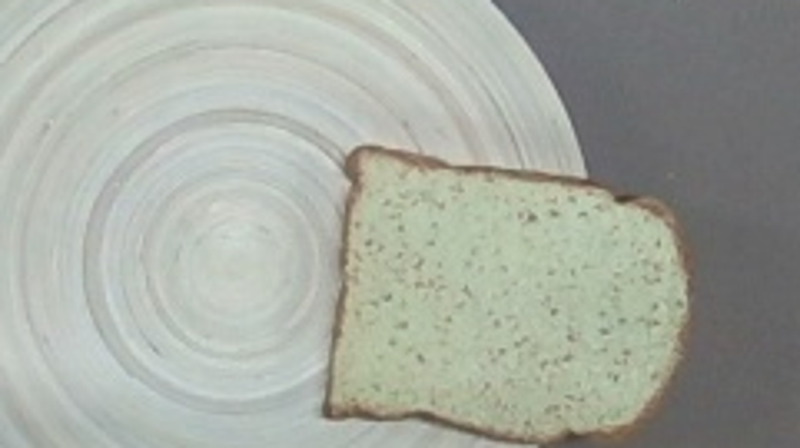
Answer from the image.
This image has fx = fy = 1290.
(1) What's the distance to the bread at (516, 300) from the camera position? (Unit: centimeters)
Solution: Around 52 centimeters.
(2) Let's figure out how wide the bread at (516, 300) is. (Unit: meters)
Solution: Maybe 0.14 meters.
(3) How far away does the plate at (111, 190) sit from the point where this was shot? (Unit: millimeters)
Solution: The depth is 551 millimeters.
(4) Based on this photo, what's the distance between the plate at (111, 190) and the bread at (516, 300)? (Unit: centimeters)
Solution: I get 18 centimeters.
